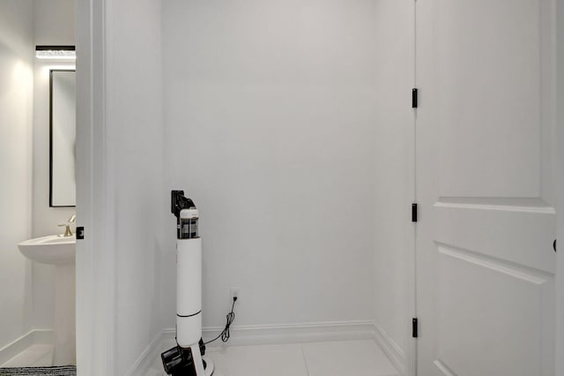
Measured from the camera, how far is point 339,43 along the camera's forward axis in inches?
82.5

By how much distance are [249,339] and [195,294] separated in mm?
705

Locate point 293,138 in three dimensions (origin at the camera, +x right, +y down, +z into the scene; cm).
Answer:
(9, -38, 207)

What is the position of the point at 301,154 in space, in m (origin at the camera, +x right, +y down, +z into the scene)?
(0.15, -0.26, 2.07)

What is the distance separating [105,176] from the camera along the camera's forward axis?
132 cm

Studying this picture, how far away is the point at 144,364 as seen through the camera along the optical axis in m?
1.69

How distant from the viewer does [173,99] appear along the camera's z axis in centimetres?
201

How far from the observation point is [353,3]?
2.11 metres

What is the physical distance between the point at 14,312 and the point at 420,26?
129 inches

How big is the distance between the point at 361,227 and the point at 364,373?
0.96 metres

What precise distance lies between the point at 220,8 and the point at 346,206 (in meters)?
1.79

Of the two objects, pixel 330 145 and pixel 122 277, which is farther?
pixel 330 145

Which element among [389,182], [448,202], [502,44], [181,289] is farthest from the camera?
[389,182]

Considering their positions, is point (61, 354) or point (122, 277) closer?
point (122, 277)

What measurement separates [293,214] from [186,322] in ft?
3.30

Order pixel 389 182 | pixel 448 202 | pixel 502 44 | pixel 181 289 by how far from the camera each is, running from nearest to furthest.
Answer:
pixel 502 44 → pixel 448 202 → pixel 181 289 → pixel 389 182

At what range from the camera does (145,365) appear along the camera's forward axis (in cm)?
170

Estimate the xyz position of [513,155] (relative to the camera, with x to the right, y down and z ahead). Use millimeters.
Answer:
(844, -117, 977)

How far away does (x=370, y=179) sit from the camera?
83.1 inches

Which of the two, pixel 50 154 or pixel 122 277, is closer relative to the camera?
pixel 122 277

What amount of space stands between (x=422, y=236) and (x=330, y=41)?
62.3 inches

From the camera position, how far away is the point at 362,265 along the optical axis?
210 centimetres

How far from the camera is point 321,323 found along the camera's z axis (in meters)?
2.05
